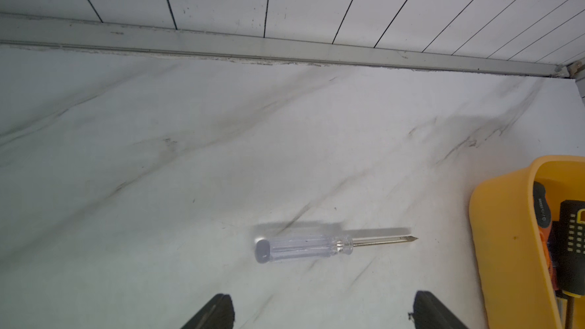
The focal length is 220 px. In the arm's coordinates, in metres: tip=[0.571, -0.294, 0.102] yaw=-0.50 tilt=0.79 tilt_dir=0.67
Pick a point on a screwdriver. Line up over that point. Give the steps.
Screwdriver: pixel (283, 247)
Spot straight below the gripper: (277, 272)
Error right in the picture ≈ 0.003 m
Error up in the picture ≈ 0.017 m
Picture right, in the arm's axes = (cos(yaw), sin(yaw)) = (cos(-0.50), sin(-0.50)) = (0.878, -0.479)
Picture up, in the arm's axes = (-sin(yaw), cos(yaw)) = (0.479, 0.878)
Move = error right × picture right + error up × picture up = 0.003 × (0.878, -0.479) + 0.017 × (0.479, 0.878) = (0.011, 0.013) m
Target = tip + move = (0.571, -0.294) + (0.011, 0.013) = (0.582, -0.281) m
Distance to move = √(0.011² + 0.013²) = 0.017 m
Lined up already (within 0.02 m)? 0.017 < 0.02, so yes
